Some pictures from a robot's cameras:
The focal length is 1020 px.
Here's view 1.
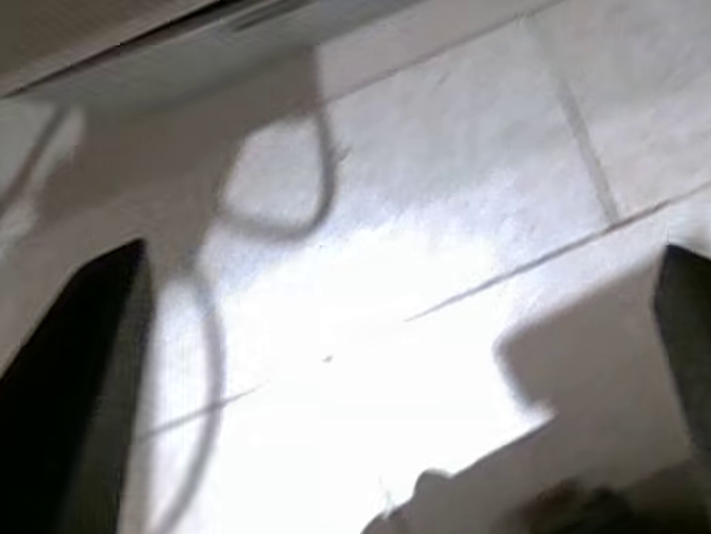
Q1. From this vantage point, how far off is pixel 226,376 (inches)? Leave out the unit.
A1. 26.1

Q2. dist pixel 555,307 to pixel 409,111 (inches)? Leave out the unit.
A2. 6.4

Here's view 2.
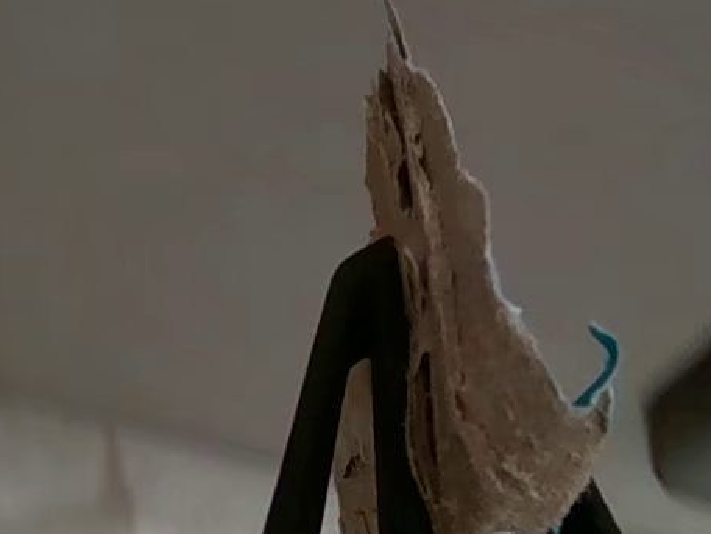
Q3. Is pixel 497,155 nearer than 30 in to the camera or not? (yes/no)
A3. Yes.

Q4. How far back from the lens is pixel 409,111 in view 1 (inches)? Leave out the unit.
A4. 26.6

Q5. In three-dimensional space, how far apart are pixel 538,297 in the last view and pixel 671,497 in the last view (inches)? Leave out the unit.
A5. 14.8

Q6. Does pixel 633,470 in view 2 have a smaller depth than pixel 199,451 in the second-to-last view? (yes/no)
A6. No.

